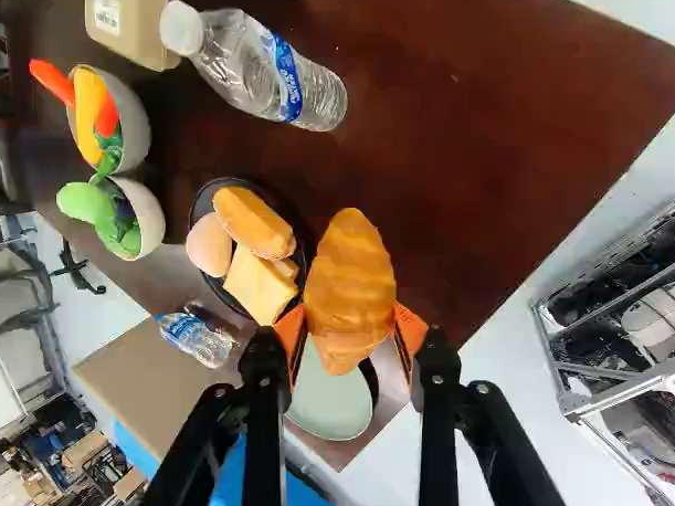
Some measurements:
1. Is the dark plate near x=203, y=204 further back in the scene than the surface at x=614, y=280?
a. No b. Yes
a. No
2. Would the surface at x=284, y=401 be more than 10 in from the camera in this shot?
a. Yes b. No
b. No
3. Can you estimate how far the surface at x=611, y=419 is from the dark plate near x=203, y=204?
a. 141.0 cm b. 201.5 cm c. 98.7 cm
c. 98.7 cm
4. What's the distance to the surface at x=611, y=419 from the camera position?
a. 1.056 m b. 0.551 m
b. 0.551 m
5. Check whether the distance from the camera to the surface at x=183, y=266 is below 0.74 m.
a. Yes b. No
a. Yes
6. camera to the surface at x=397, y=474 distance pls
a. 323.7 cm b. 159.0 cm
b. 159.0 cm
